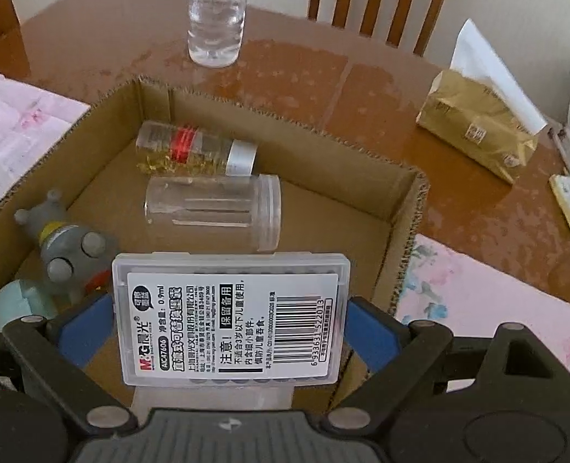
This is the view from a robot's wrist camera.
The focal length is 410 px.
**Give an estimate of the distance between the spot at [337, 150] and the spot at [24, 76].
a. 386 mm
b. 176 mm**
a

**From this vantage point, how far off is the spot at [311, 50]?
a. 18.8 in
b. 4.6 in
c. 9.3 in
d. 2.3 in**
a

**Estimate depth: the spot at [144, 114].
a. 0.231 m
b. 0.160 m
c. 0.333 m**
c

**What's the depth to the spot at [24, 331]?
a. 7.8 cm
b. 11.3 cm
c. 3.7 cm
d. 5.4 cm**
a

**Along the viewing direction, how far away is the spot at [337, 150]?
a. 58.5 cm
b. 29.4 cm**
b

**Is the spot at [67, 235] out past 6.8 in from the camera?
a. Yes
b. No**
a

